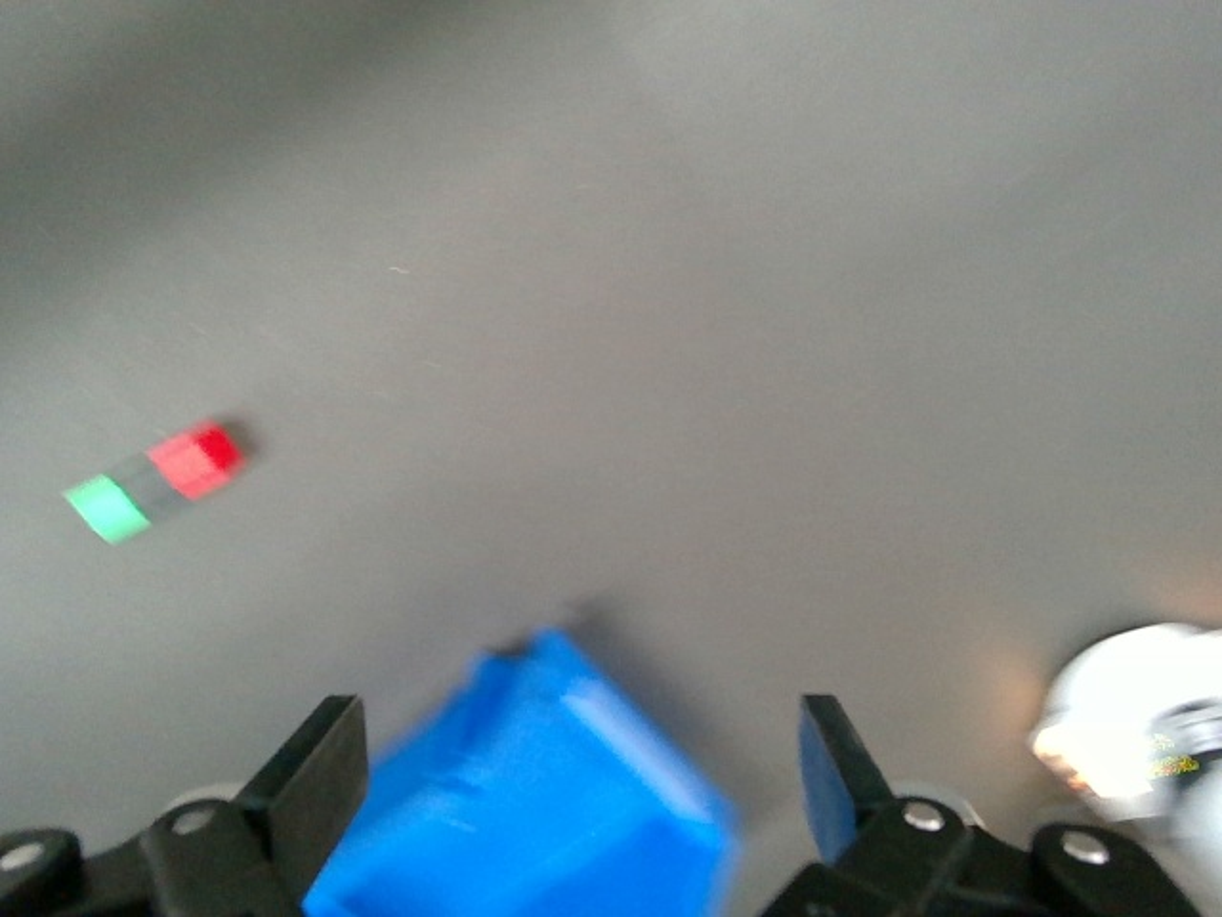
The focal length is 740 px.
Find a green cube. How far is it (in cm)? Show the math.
Pixel: (107, 511)
Edges: (84, 483), (130, 536)
Size in pixels = √((130 - 84)² + (536 - 483)²) = 70 px
Actual size ≈ 5.0 cm
Depth = focal length × actual size / size in pixels = 740 × 5.0 / 70 = 52.9 cm
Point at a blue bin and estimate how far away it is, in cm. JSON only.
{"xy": [537, 801], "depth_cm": 66.1}
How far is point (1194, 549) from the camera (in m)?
0.657
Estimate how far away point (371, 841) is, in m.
0.498
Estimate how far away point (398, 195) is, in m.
0.500
